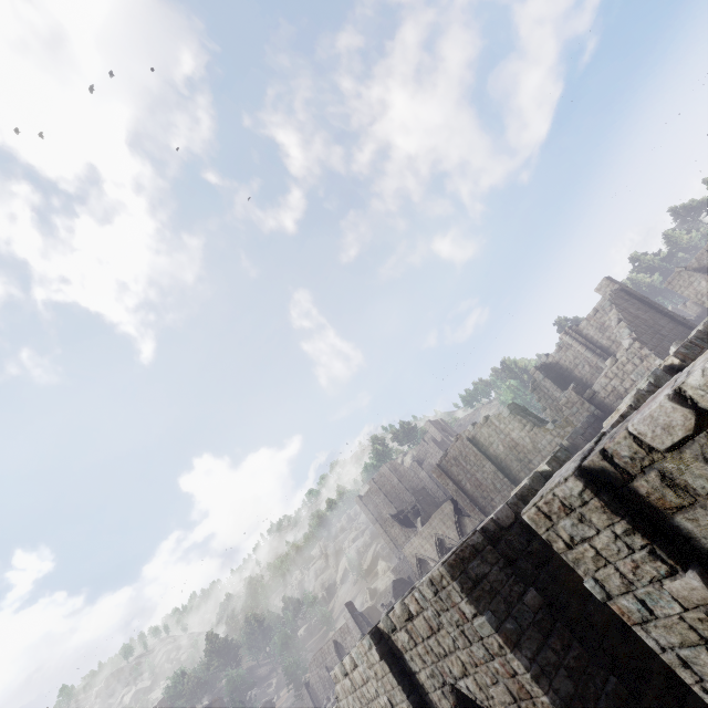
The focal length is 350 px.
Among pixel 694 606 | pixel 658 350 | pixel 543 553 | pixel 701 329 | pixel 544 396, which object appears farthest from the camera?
pixel 544 396

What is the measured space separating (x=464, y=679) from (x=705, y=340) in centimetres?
983

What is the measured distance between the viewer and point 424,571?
37656 millimetres

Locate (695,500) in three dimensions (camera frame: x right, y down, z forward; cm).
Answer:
(365, 157, 379)

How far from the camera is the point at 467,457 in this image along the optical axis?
31.4 m

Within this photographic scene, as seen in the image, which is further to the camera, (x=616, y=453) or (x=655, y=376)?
(x=655, y=376)

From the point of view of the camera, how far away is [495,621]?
253 inches

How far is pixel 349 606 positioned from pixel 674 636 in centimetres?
4854

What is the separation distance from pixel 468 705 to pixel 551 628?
3.62 m

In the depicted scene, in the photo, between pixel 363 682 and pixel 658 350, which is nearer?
pixel 363 682

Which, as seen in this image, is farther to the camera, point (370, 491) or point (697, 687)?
point (370, 491)

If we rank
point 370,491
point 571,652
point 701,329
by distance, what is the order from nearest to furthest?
point 571,652
point 701,329
point 370,491

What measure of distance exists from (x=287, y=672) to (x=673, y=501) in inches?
2993

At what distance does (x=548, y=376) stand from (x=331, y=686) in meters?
46.1

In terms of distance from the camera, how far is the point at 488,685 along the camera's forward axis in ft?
22.2

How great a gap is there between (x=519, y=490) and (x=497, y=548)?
197cm

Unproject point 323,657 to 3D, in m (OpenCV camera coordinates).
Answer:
(-3.90, 38.98, 45.44)

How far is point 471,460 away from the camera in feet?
102

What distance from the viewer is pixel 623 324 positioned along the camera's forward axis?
880 inches

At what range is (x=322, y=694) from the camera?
1783 inches

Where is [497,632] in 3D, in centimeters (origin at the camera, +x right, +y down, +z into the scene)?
(256, 497, 632)

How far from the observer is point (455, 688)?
26.8ft

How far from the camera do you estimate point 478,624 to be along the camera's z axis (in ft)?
21.6
